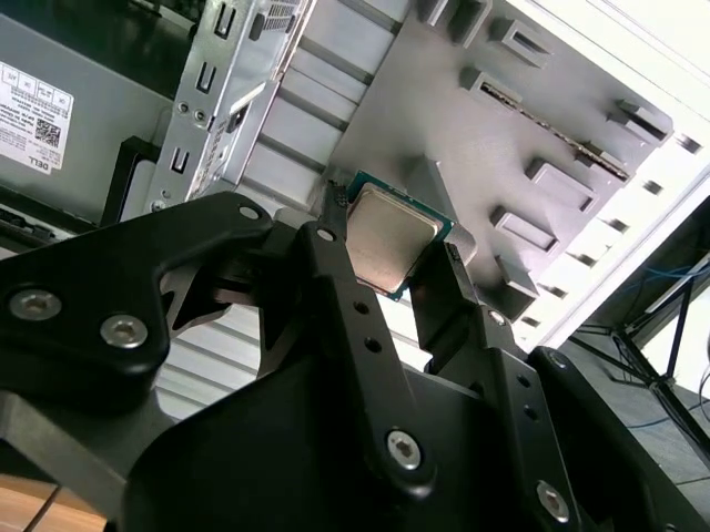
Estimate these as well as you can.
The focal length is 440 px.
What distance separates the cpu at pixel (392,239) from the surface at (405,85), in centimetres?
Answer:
Just about 21.6 centimetres.
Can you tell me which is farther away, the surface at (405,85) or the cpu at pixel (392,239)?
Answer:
The surface at (405,85) lies farther out.
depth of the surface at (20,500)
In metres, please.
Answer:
Somewhere near 0.595 metres.
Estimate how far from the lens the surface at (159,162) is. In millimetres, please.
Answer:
Maybe 189 millimetres.
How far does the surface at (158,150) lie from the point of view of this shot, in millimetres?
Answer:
The surface at (158,150) sits about 196 millimetres away.
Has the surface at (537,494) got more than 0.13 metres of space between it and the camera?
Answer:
no
